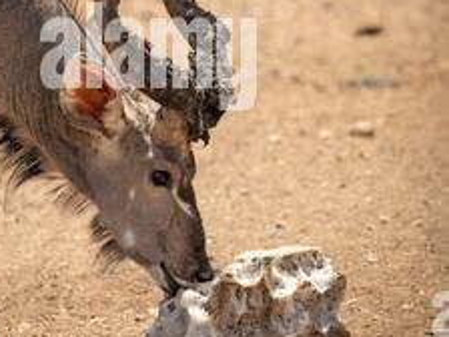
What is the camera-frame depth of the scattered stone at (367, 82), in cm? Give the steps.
Edges: (341, 82), (400, 82)
Physical span parallel to the image plane ≈ 39.5 cm
Span in the image = 400 - 341 = 59 px
Focal length ≈ 1760 px
Distance = focal length · physical span / span in the image = 1760 · 39.5 / 59 = 1178.3 cm
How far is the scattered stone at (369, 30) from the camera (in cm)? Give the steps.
Edges: (354, 30), (384, 30)
Physical span parallel to the image plane ≈ 21.5 cm
Span in the image = 384 - 354 = 30 px
Distance = focal length · physical span / span in the image = 1760 · 21.5 / 30 = 1261.3 cm
